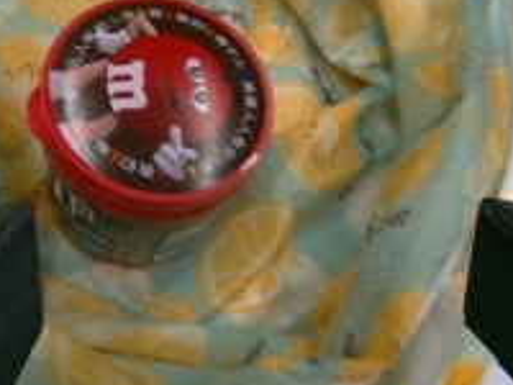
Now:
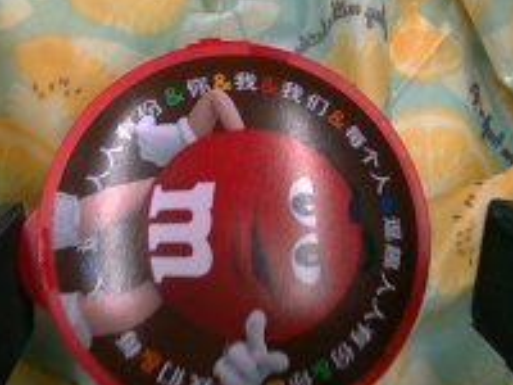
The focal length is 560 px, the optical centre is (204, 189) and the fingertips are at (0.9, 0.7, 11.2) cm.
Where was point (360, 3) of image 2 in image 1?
[226, 8]
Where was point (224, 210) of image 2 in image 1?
[150, 74]
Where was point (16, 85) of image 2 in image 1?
out of view
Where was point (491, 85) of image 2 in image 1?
[325, 68]
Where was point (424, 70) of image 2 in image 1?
[278, 58]
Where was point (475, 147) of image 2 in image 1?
[319, 106]
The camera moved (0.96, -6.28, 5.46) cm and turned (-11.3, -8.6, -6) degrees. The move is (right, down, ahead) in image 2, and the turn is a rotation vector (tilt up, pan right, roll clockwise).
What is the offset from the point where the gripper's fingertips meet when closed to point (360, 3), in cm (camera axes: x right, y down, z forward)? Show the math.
In image 1: (226, 8)
Lens distortion: small
Corrected for the turn = (226, 8) rotated by (11.3, 8.6, 6) degrees = (345, -121)
Parallax in y = -121 − 3 = -124 px
Pixels from centre = -121 − 189 = -310 px
Depth = (focal length × move down − pixels from centre × move ahead) / parallax = (560 × (-6.28) − (-310) × 5.46) / (-124) = (-3516.8 − (-1692.6)) / (-124) = -1824.2 / (-124) = 14.7 cm
Right of the camera = (x − centre x) × depth / focal length = (360 − 204) × 14.7 / 560 = 4.1 cm
Down from the camera = (y − centre y) × depth / focal length = (3 − 189) × 14.7 / 560 = -4.9 cm
Offset = (right, down, depth) − fingertips = (4.1, -4.9, 14.7) − (0.9, 0.7, 11.2) = (3.2, -5.6, 3.5) cm
Between the fingers? no
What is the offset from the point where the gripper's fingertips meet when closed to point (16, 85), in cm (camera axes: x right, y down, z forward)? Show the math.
In image 1: out of view, so can't triangulate
Depth by eye ≈ 14.8 cm
Right of the camera = (x − centre x) × depth / focal length = (16 − 204) × 14.8 / 560 = -5.0 cm
Down from the camera = (y − centre y) × depth / focal length = (85 − 189) × 14.8 / 560 = -2.7 cm
Offset = (right, down, depth) − fingertips = (-5.0, -2.7, 14.8) − (0.9, 0.7, 11.2) = (-5.9, -3.4, 3.6) cm
Between the fingers? no
